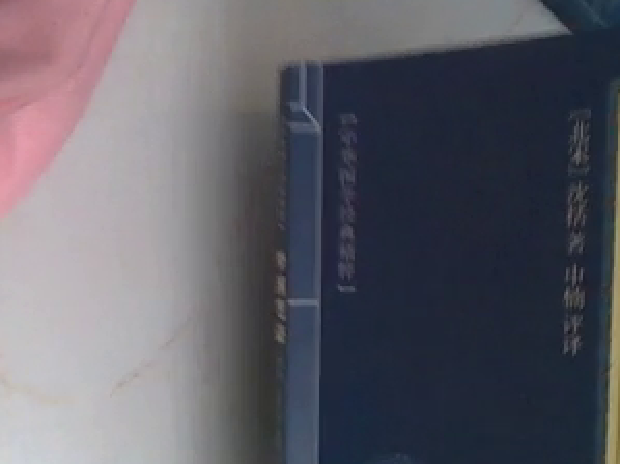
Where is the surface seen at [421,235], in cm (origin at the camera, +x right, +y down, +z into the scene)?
(2.8, 0.1, 21.5)

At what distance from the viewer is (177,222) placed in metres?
0.253

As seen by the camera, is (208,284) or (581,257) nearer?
(581,257)

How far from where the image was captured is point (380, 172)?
0.221 meters

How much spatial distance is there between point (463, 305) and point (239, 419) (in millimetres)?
97

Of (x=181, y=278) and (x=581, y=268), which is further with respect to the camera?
(x=181, y=278)

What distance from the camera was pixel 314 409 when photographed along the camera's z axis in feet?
0.739

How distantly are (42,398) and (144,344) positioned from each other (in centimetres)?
3.6

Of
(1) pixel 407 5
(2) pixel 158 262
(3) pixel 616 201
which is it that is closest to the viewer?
(3) pixel 616 201

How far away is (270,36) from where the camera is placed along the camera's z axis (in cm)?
27.9

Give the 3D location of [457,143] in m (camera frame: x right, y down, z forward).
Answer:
(0.036, -0.022, 0.210)

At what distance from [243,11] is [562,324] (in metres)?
0.144

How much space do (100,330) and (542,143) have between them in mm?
130

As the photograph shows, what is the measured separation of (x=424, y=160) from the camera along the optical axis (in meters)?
0.215

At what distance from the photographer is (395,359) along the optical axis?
0.217 m

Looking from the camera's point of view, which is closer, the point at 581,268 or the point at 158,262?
the point at 581,268

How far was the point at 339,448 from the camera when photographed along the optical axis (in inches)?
8.78

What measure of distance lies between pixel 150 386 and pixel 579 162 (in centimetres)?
13.6

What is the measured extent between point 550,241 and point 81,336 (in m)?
0.128

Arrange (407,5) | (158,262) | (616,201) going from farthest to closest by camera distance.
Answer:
1. (407,5)
2. (158,262)
3. (616,201)

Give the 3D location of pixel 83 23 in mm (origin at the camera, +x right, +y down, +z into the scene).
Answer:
(-46, -43, 166)

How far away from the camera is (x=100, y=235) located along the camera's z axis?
0.768 feet

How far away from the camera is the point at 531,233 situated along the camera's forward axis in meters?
0.201
